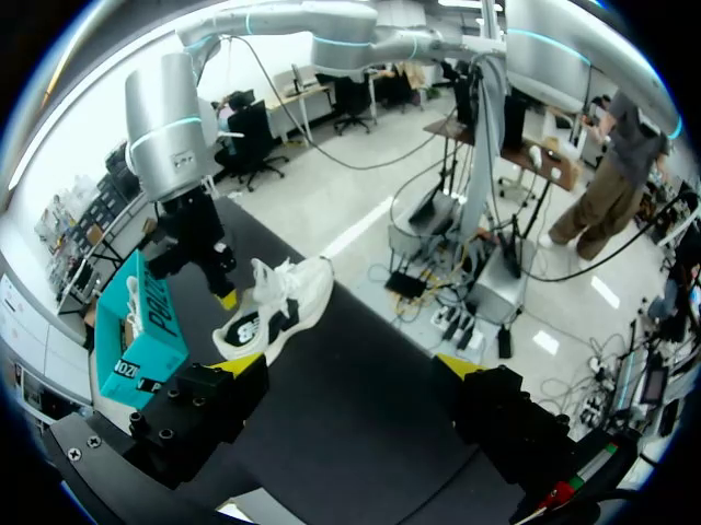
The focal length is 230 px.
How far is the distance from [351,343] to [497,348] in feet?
3.275

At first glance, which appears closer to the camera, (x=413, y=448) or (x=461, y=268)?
(x=413, y=448)

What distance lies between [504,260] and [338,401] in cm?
99.5

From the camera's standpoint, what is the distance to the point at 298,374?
1.311 ft

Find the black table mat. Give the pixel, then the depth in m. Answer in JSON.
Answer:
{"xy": [372, 428], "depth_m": 0.322}

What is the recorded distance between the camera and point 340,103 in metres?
2.514

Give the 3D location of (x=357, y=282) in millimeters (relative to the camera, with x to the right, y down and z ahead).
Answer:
(37, 80, 1305)

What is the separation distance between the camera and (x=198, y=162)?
0.202 m

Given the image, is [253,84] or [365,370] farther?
[253,84]

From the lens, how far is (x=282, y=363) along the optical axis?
0.416 meters

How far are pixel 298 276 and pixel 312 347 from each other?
0.467 feet

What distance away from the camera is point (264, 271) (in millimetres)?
358

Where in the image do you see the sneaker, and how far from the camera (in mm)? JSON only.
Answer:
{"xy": [287, 301], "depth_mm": 407}

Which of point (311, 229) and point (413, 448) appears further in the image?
point (311, 229)

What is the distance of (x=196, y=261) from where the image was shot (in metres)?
0.252

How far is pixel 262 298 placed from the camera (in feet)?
1.218

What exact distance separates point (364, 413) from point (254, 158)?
8.433 ft

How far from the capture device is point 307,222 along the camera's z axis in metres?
1.846

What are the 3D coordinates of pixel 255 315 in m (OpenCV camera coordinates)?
(-0.182, 0.090, 0.411)
